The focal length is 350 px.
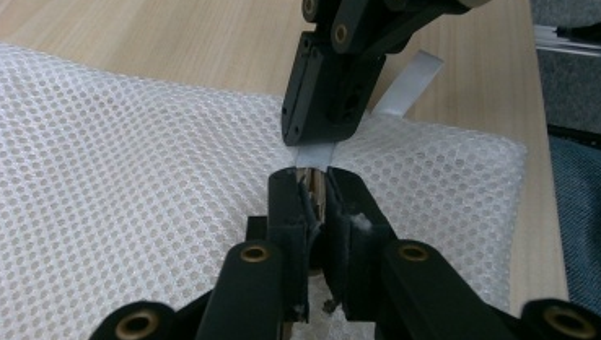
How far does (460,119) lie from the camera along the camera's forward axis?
0.150 metres

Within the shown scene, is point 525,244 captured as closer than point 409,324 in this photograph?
No

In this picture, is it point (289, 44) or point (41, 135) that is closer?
point (41, 135)

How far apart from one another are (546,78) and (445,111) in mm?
1012

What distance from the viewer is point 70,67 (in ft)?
0.490

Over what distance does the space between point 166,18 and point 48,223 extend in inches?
4.46

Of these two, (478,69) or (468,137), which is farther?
(478,69)

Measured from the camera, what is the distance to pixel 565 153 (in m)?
0.198

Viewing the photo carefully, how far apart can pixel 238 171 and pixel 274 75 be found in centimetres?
5.4

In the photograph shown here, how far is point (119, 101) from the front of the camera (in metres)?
0.145

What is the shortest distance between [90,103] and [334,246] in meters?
0.124

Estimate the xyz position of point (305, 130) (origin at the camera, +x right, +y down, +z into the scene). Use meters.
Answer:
(0.001, -0.013, 0.121)

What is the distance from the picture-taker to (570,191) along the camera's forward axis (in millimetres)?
186

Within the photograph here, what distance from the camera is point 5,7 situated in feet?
0.584

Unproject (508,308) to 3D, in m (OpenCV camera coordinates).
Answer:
(0.065, 0.043, 0.113)

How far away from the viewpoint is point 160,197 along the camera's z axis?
0.127 meters

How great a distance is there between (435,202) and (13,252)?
0.146m

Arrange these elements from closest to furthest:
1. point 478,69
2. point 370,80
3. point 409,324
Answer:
point 409,324 < point 370,80 < point 478,69

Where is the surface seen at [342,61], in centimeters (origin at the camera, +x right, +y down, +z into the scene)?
(1.2, -3.2, 10.6)

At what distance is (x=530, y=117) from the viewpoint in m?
0.151

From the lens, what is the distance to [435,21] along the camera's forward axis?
0.177 meters

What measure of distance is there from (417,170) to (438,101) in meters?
0.046

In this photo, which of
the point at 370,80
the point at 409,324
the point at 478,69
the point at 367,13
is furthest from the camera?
the point at 478,69
